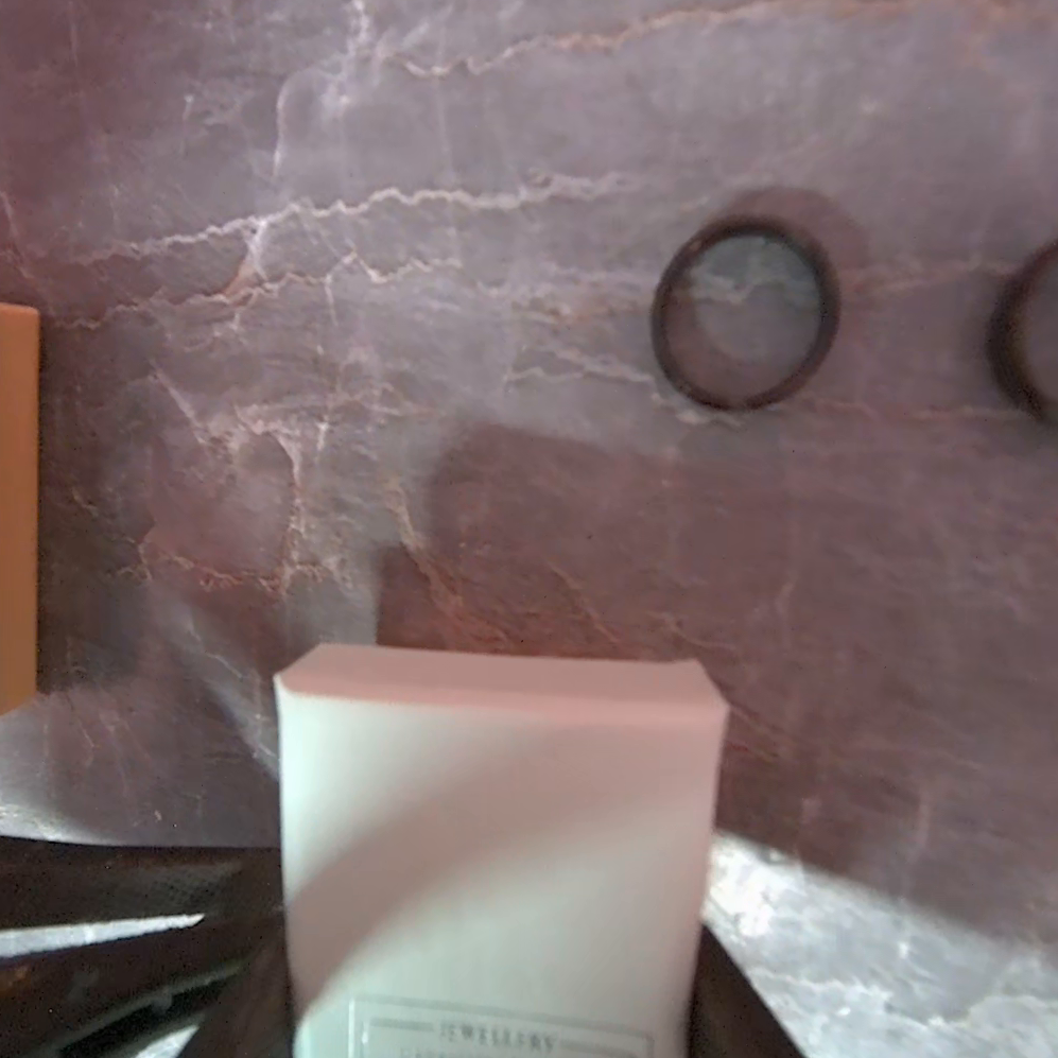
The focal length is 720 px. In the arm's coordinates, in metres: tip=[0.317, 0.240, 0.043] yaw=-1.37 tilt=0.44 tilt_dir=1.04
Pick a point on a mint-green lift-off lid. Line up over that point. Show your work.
Mint-green lift-off lid: pixel (495, 827)
Going straight down, the gripper lands at: (479, 974)
Offset right in the image ≈ 0.005 m
Offset up in the image ≈ 0.025 m
Image right, in the arm's axes = (cos(yaw), sin(yaw)) = (cos(-1.37), sin(-1.37)) = (0.199, -0.980)
Image up, in the arm's axes = (-sin(yaw), cos(yaw)) = (0.980, 0.199)
Move = offset right * image right + offset up * image up = 0.005 * (0.199, -0.980) + 0.025 * (0.980, 0.199) = (0.025, 0.000) m
Goal = tip + move = (0.317, 0.240) + (0.025, 0.000) = (0.342, 0.240) m
Length of the move = sqrt(0.025^2 + 0.000^2) = 0.025 m
Already lined up (within 0.02 m)? 0.025 >= 0.02, so no
